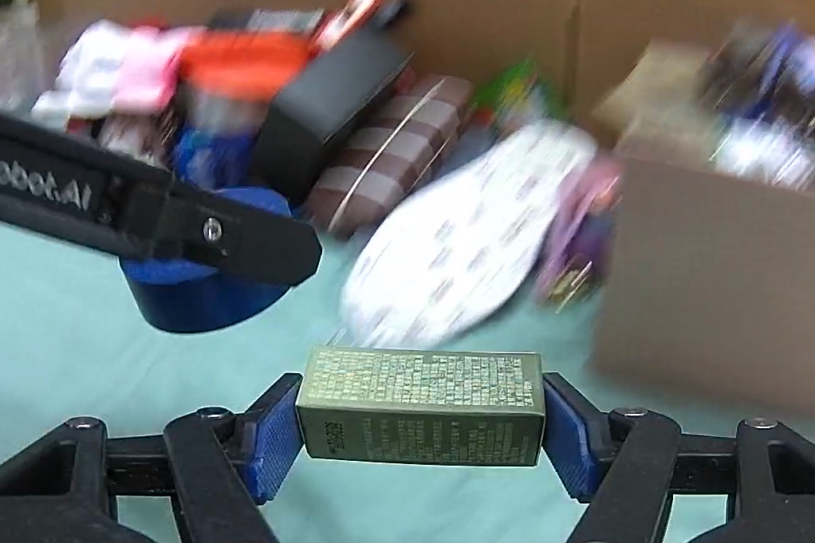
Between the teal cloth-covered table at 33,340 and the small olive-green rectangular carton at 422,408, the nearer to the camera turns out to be the small olive-green rectangular carton.
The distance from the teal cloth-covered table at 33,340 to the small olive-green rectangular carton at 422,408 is 27.4 cm.
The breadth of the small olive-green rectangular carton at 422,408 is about 2.5 cm.
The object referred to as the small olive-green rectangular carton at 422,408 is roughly 5.1 cm long.
